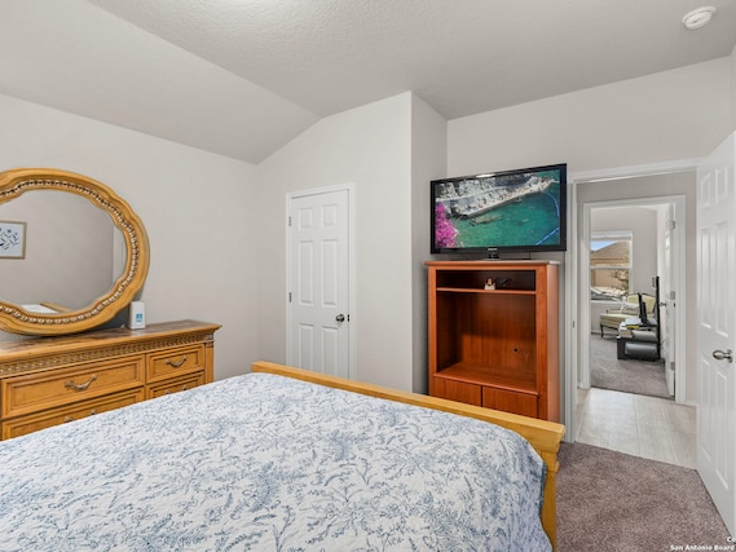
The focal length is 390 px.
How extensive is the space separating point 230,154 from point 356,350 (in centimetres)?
216

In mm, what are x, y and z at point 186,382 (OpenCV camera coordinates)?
(-1316, 770, 2865)

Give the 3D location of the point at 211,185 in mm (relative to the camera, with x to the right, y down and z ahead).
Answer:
(-1421, -823, 3581)

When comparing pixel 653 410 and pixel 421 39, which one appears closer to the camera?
pixel 421 39

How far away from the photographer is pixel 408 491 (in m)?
1.05

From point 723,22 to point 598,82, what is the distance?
0.72 m

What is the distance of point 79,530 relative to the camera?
903 mm

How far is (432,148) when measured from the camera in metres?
3.28

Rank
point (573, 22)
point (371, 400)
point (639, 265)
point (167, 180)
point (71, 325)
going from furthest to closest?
point (639, 265)
point (167, 180)
point (71, 325)
point (573, 22)
point (371, 400)

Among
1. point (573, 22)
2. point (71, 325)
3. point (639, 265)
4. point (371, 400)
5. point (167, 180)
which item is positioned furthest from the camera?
point (639, 265)

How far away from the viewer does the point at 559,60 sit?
2.51 m

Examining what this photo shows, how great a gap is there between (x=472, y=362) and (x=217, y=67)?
2.88 m

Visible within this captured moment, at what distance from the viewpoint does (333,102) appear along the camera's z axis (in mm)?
3187

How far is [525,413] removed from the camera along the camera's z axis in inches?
102

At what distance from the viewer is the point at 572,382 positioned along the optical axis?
3077 millimetres

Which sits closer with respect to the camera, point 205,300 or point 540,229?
point 540,229

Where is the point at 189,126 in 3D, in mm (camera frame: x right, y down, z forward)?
(-1431, -1203, 3161)

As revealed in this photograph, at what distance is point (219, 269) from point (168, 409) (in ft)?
7.07

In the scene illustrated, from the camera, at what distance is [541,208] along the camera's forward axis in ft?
8.77

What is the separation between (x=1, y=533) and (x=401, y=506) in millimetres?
915

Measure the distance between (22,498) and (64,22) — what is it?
2.31 m

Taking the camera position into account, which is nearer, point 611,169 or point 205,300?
point 611,169

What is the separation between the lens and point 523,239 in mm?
2773
